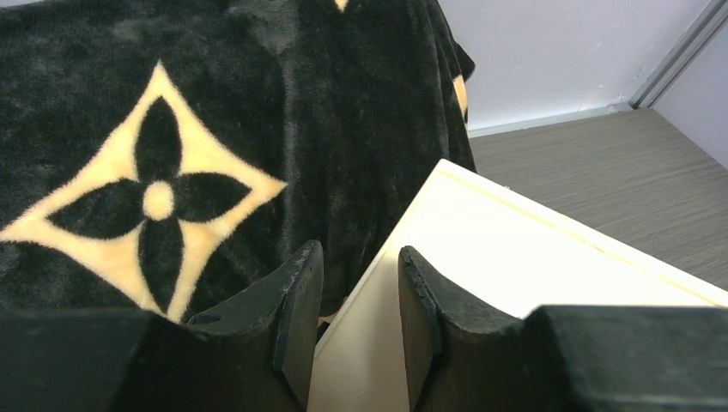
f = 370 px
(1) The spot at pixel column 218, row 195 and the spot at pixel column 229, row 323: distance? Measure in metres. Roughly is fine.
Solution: 0.16m.
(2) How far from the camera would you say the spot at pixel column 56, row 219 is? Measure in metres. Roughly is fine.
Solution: 0.19m.
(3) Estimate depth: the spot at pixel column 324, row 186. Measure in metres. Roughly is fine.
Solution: 0.23m.
